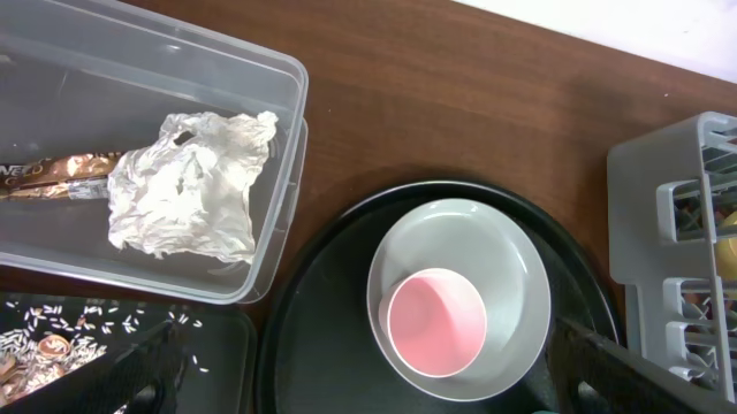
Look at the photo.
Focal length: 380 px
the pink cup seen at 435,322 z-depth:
35.3 cm
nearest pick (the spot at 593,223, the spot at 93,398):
the spot at 93,398
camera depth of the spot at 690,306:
34.5 cm
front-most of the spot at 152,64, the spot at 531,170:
the spot at 152,64
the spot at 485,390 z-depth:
34.4 cm
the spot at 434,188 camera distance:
38.0 cm
